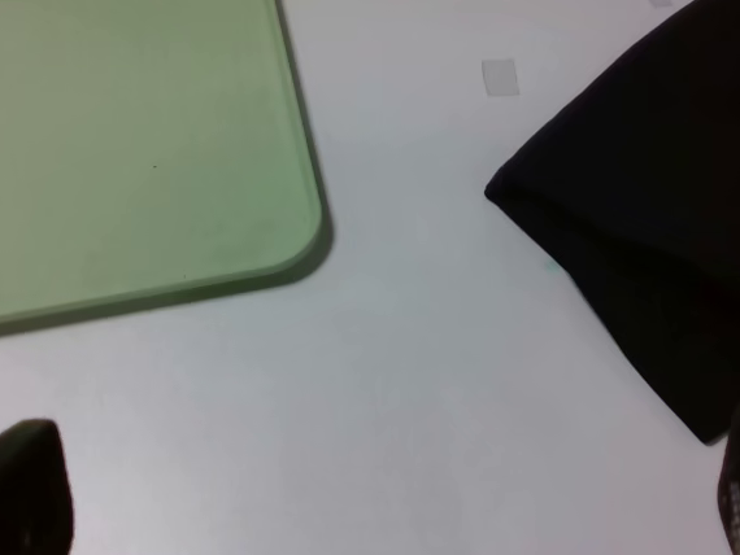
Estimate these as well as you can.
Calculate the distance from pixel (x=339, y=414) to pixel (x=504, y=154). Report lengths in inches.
About 7.2in apart.

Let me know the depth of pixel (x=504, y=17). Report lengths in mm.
Depth: 510mm.

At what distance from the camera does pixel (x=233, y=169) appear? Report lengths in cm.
Looks like 45.0cm.

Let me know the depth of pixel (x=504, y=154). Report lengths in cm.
Approximately 45.6cm.

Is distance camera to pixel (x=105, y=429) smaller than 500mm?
yes

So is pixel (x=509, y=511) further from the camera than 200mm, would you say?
yes

